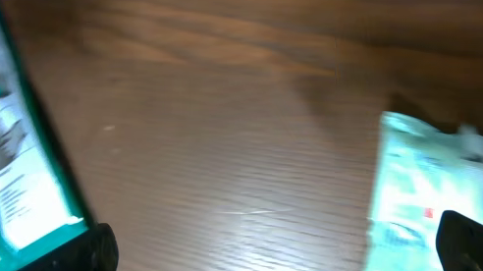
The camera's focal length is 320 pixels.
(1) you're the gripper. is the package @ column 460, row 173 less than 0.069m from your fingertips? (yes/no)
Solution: No.
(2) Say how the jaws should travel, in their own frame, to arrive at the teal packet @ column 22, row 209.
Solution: Left by 0.187m, then down by 0.083m, then forward by 0.118m.
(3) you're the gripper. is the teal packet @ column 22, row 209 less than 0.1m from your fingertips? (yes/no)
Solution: No.
